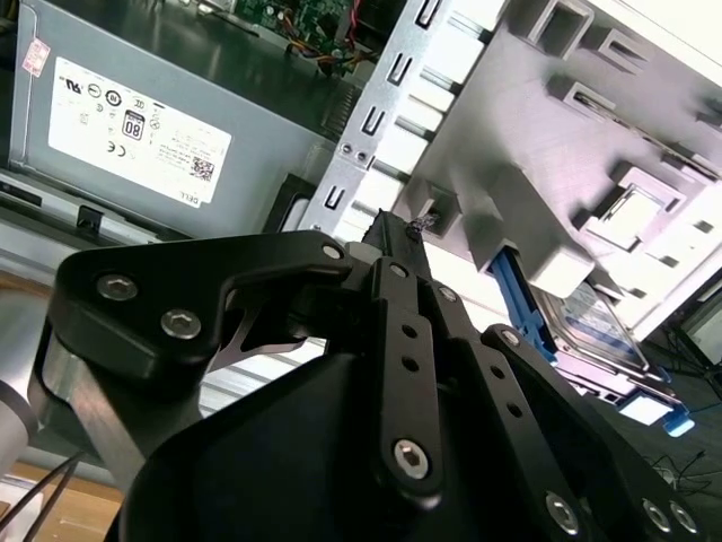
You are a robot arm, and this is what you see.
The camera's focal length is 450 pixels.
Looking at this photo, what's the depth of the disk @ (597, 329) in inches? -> 12.1 inches
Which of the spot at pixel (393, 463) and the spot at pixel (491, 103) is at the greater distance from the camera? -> the spot at pixel (491, 103)
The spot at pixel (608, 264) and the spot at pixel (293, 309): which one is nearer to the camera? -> the spot at pixel (293, 309)
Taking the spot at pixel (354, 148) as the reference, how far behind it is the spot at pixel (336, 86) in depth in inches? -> 4.3 inches
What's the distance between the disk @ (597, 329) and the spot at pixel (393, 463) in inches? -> 11.6 inches
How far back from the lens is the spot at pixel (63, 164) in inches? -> 8.3 inches
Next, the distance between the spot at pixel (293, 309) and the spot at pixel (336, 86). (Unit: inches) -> 8.9 inches
